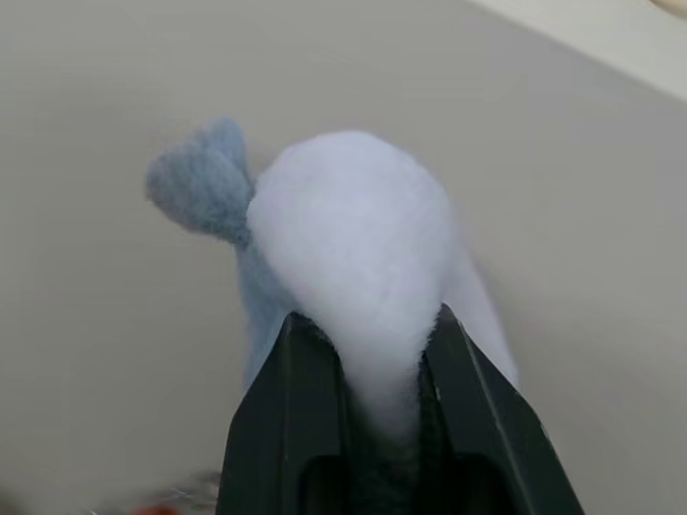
Tell me if the grey plush tag at <203, 182> is nearer to the camera than 6 cm.
no
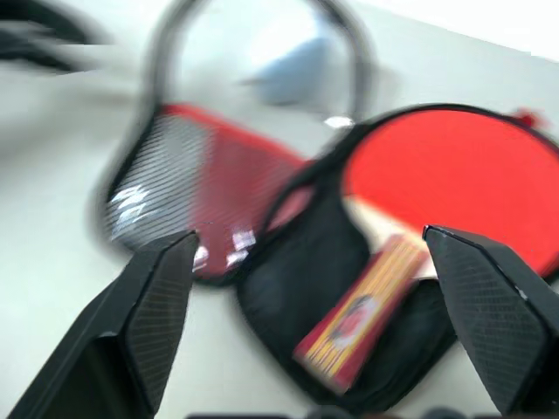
Tell me if point <134, 152> is nearer to the camera than 10 cm.
no
